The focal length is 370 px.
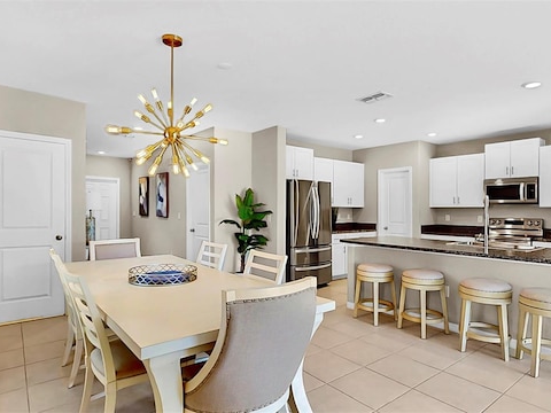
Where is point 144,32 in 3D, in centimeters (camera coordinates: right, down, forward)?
(-90, -119, 254)

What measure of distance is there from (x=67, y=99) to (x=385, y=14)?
3459 millimetres

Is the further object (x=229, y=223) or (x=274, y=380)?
(x=229, y=223)

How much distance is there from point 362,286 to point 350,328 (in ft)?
2.80

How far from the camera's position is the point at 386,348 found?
3.19 m

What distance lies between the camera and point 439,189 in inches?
240

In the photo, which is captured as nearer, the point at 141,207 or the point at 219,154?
the point at 219,154

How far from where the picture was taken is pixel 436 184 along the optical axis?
241 inches

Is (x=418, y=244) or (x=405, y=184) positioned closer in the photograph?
(x=418, y=244)

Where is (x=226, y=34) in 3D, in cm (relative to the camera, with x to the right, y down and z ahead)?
(-34, -119, 256)

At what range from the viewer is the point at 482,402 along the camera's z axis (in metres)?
2.29

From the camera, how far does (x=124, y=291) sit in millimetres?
2238

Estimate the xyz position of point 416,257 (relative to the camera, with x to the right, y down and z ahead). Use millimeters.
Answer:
(1492, 542, 3870)

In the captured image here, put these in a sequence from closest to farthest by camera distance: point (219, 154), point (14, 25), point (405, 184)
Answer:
point (14, 25) → point (219, 154) → point (405, 184)

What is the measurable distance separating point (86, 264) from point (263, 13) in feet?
7.97

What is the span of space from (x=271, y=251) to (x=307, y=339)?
3.72m

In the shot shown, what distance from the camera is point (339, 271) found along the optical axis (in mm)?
6192

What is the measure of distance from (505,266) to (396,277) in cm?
111

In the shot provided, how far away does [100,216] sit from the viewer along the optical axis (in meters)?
8.43

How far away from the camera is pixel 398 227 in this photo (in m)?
6.43

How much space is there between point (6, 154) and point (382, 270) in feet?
13.1

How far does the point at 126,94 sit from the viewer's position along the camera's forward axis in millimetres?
3880

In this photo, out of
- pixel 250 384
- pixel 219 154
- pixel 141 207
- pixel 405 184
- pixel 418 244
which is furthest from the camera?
pixel 141 207
